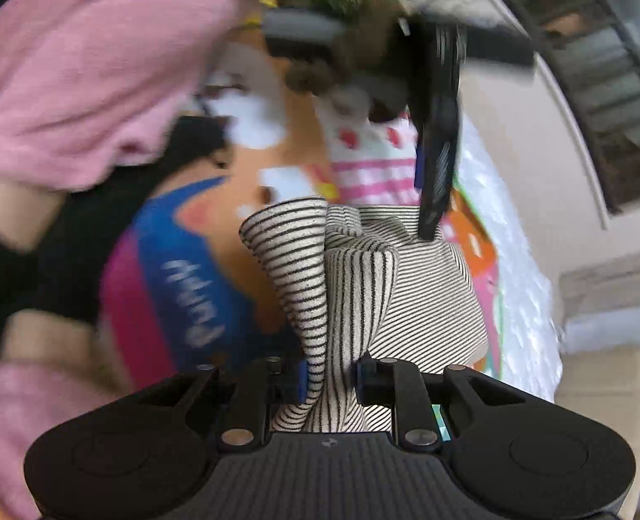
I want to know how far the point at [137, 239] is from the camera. 7.2 inches
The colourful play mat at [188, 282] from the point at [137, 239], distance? 1.8 inches
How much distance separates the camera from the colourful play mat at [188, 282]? 7.9 inches
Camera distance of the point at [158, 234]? 7.6 inches
